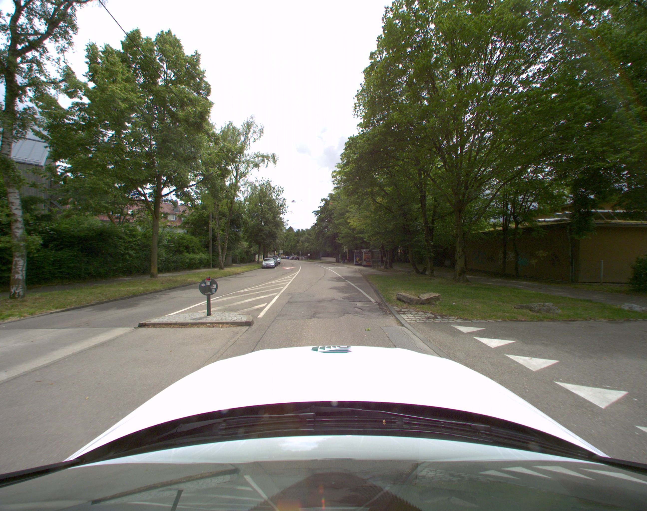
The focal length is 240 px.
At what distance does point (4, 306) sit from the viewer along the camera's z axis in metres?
6.40

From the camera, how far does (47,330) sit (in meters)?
5.06

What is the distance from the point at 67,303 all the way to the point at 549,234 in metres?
25.5

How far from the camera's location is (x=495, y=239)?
64.6 ft

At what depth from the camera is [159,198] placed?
1281cm

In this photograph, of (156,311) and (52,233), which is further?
(52,233)

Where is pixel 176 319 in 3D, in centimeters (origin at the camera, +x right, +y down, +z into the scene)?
(-346, 147, 553)

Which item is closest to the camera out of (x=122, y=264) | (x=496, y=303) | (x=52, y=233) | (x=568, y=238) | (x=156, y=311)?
(x=156, y=311)

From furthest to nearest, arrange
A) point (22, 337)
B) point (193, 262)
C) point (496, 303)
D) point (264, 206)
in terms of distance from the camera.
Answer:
point (264, 206) → point (193, 262) → point (496, 303) → point (22, 337)

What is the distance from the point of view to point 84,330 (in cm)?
507

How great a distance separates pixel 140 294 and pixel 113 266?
672cm

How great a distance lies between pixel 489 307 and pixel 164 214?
703 inches

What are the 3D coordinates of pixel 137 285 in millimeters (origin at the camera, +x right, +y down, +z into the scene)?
(-8785, 1438, 11140)

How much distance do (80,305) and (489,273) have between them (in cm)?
2572

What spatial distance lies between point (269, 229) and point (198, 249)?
14.2 m

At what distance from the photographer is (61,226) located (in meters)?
11.7

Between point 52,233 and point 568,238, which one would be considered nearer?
point 52,233

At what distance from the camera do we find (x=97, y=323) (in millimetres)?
5448

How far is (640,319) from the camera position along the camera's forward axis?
5894mm

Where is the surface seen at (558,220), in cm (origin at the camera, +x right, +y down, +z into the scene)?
(1777, -254, 1869)

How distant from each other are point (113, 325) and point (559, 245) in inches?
912

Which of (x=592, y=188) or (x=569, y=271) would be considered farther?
(x=569, y=271)

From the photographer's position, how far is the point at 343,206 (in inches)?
1702
